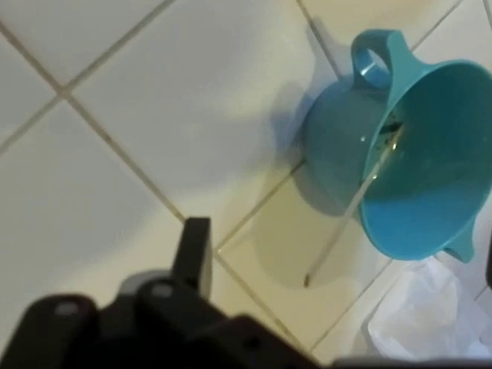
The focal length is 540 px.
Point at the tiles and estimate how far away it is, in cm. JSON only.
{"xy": [212, 73], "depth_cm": 24.6}
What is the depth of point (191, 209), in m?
0.263
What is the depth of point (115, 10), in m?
0.215
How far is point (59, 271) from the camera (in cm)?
23.7
